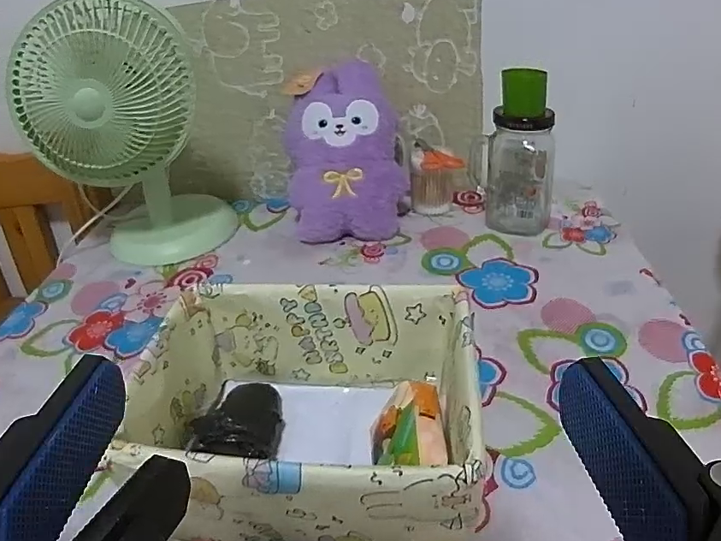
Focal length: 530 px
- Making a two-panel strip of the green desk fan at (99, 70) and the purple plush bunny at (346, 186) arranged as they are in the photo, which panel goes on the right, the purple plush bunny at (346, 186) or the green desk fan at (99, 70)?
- The purple plush bunny
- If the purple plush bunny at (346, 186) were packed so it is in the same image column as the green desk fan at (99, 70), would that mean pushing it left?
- Yes
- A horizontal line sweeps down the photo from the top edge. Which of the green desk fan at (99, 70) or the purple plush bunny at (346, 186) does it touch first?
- The green desk fan
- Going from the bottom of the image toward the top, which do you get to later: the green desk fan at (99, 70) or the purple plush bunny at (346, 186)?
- The green desk fan
